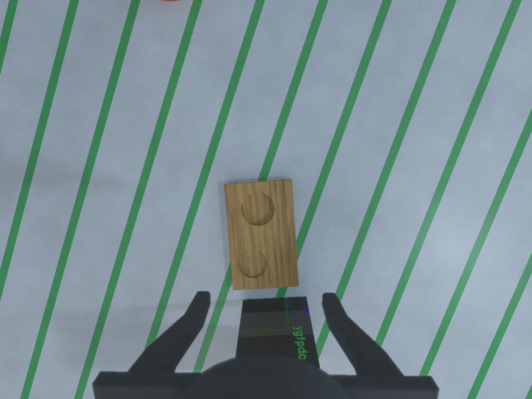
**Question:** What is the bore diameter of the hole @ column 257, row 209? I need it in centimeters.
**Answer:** 3.5 centimeters

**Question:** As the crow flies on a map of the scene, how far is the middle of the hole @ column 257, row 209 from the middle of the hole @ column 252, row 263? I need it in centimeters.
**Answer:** 5.8 centimeters

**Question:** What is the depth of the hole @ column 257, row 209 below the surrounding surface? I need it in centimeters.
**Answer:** 0.8 centimeters

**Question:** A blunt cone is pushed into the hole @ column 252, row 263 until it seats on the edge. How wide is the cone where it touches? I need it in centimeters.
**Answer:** 3.1 centimeters

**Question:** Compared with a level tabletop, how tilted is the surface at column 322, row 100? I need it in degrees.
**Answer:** 0°

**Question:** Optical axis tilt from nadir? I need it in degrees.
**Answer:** 6°

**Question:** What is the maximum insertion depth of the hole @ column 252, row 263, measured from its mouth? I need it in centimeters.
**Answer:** 0.4 centimeters

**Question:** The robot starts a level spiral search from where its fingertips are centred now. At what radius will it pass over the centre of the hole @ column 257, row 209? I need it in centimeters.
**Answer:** 3.2 centimeters

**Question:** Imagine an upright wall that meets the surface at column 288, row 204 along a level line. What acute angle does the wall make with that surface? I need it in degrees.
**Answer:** 90°

